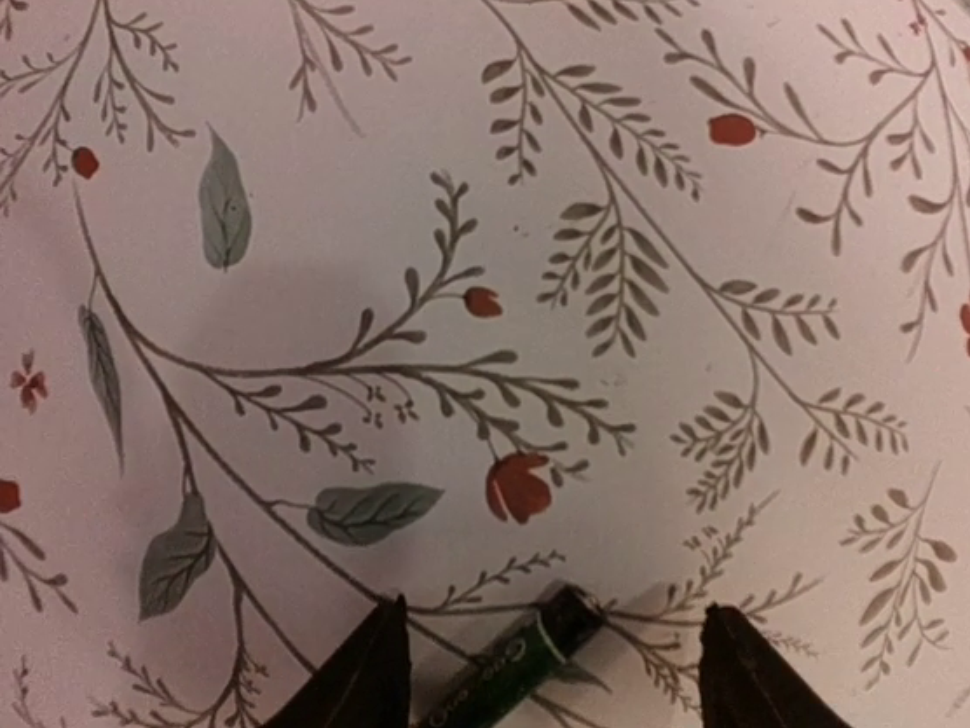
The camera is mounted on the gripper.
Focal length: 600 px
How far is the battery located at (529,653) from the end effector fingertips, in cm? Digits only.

0.6

